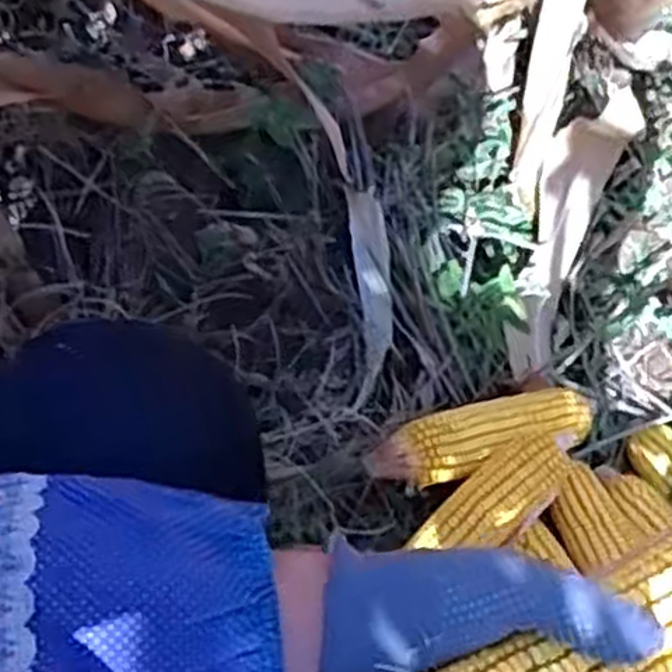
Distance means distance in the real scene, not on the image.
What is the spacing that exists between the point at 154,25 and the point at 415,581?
0.854 metres

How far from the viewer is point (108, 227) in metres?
0.985

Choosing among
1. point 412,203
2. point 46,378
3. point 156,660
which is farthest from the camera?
point 412,203

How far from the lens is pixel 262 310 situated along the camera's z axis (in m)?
0.881

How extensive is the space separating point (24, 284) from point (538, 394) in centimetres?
39.8

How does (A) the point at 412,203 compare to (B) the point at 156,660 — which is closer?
(B) the point at 156,660

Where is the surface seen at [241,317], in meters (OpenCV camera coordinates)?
(-0.080, -0.016, 0.850)

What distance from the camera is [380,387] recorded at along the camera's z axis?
32.12 inches

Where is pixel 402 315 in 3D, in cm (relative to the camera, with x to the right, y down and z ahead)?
(5.4, -1.6, 78.9)

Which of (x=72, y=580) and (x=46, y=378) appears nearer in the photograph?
(x=72, y=580)

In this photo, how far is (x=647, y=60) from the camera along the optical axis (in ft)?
2.861

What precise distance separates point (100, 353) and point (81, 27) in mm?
773

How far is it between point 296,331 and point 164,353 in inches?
16.87

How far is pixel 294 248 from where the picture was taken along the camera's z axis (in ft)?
2.715

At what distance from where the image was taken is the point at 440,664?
1.148 feet

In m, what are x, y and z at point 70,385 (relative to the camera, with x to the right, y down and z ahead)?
(-0.118, 0.022, 0.450)

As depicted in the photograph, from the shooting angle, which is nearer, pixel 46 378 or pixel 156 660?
pixel 156 660

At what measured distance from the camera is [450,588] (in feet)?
1.140

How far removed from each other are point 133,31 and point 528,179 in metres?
0.481

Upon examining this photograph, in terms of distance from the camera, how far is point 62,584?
32.7cm

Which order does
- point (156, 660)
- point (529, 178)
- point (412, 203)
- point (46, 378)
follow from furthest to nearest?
point (529, 178)
point (412, 203)
point (46, 378)
point (156, 660)

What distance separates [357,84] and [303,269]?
162 mm

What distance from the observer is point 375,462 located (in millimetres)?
712
